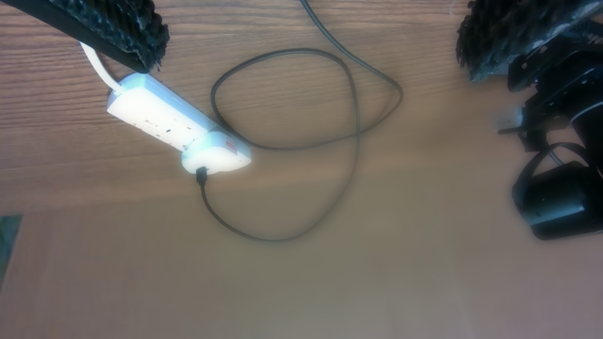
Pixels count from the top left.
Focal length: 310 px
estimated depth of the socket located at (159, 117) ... 347 mm
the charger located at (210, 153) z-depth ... 382 mm
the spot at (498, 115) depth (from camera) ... 369 mm
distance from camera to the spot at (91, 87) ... 325 mm
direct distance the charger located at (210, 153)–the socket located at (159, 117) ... 71 mm
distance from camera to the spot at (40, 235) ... 560 mm
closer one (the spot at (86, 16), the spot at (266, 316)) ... The spot at (86, 16)
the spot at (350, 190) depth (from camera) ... 641 mm
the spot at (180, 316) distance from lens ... 518 mm
